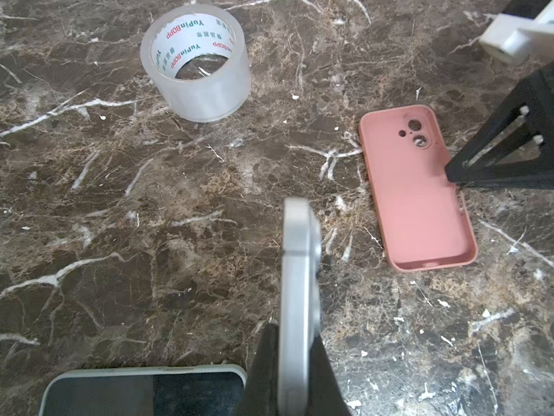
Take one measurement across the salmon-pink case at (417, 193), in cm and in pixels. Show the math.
Actual size ≈ 15.6 cm
Edges: (398, 107), (435, 268)
Apparent size = √((435 - 398)² + (268 - 107)²) = 165 px
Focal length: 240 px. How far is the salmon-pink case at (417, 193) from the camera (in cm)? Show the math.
Depth = focal length × actual size / apparent size = 240 × 15.6 / 165 = 22.7 cm
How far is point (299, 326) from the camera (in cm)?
6.0
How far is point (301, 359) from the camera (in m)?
0.060
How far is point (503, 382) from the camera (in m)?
0.187
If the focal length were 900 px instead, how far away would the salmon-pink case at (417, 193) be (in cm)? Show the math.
Depth = focal length × actual size / apparent size = 900 × 15.6 / 165 = 85.1 cm
